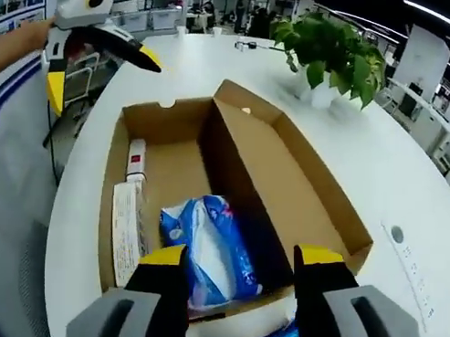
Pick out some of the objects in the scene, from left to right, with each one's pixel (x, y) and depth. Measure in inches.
white small box: [130, 244]; 5.7 in
white small box: [132, 22]; 57.0 in
white small box: [136, 161]; 10.1 in
white small box: [162, 19]; 60.6 in
blue plastic packet: [220, 268]; 6.3 in
brown cardboard box: [235, 144]; 9.0 in
green potted plant: [330, 54]; 15.3 in

